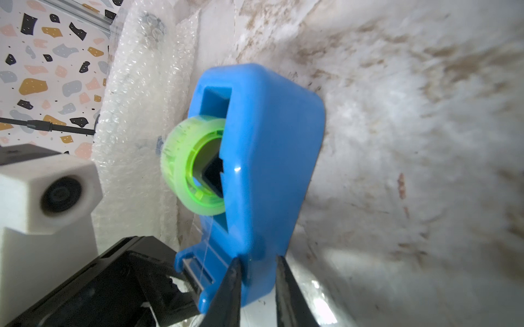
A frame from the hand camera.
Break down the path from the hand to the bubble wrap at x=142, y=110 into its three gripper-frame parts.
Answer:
Left by 11.9 cm / up by 4.8 cm / forward by 12.6 cm.
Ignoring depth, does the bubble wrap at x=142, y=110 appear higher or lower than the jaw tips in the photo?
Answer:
Higher.
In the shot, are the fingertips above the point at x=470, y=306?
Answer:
Yes.
